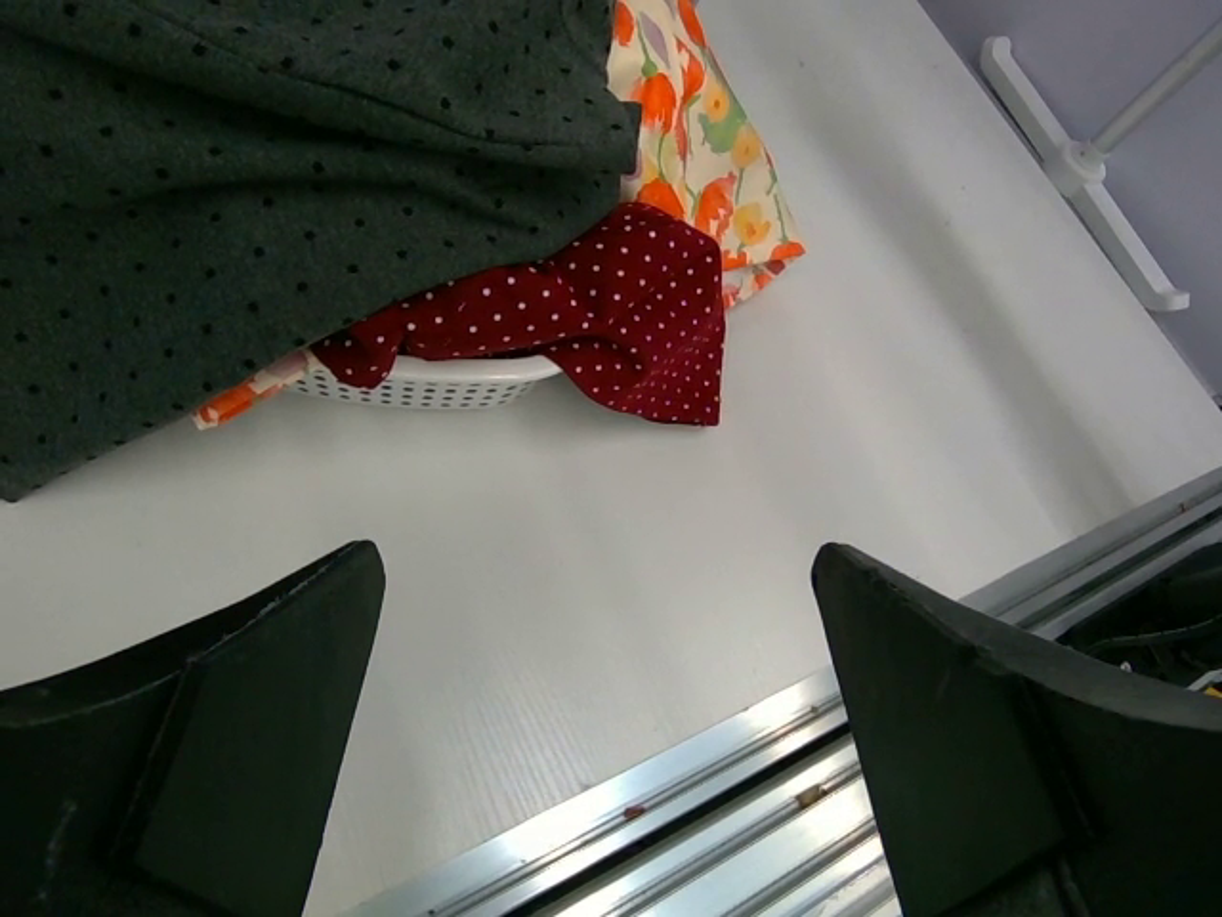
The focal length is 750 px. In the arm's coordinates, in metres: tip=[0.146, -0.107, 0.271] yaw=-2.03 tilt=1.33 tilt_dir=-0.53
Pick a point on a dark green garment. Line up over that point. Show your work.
Dark green garment: at (235, 176)
Going straight down, the gripper lands at: (459, 721)
Gap right in the picture ≈ -0.122 m
Gap up in the picture ≈ 0.177 m
Picture right, in the arm's axes = (cos(yaw), sin(yaw)) = (cos(-2.03), sin(-2.03)) = (-0.443, -0.896)
Picture up, in the arm's axes = (-sin(yaw), cos(yaw)) = (0.896, -0.443)
Move = gap right * picture right + gap up * picture up = -0.122 * (-0.443, -0.896) + 0.177 * (0.896, -0.443) = (0.213, 0.031) m
Goal = tip + move = (0.146, -0.107) + (0.213, 0.031) = (0.359, -0.076) m
Distance to move = sqrt(0.213^2 + 0.031^2) = 0.215 m
Lined up already (within 0.02 m)? 0.215 >= 0.02, so no
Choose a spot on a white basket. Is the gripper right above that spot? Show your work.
White basket: at (417, 383)
Going straight down, the gripper lands at: (459, 721)
Gap right in the picture ≈ -0.044 m
Gap up in the picture ≈ 0.159 m
Picture right, in the arm's axes = (cos(yaw), sin(yaw)) = (cos(-2.03), sin(-2.03)) = (-0.443, -0.896)
Picture up, in the arm's axes = (-sin(yaw), cos(yaw)) = (0.896, -0.443)
Move = gap right * picture right + gap up * picture up = -0.044 * (-0.443, -0.896) + 0.159 * (0.896, -0.443) = (0.162, -0.031) m
Goal = tip + move = (0.146, -0.107) + (0.162, -0.031) = (0.308, -0.138) m
Distance to move = sqrt(0.162^2 + (-0.031)^2) = 0.165 m
Lined up (within 0.02 m)? 0.165 >= 0.02, so no
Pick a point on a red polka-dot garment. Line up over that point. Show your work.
Red polka-dot garment: at (621, 306)
Going straight down, the gripper lands at: (459, 721)
Gap right in the picture ≈ 0.047 m
Gap up in the picture ≈ 0.180 m
Picture right, in the arm's axes = (cos(yaw), sin(yaw)) = (cos(-2.03), sin(-2.03)) = (-0.443, -0.896)
Picture up, in the arm's axes = (-sin(yaw), cos(yaw)) = (0.896, -0.443)
Move = gap right * picture right + gap up * picture up = 0.047 * (-0.443, -0.896) + 0.180 * (0.896, -0.443) = (0.140, -0.122) m
Goal = tip + move = (0.146, -0.107) + (0.140, -0.122) = (0.286, -0.229) m
Distance to move = sqrt(0.140^2 + (-0.122)^2) = 0.186 m
Lined up already (within 0.02 m)? 0.186 >= 0.02, so no
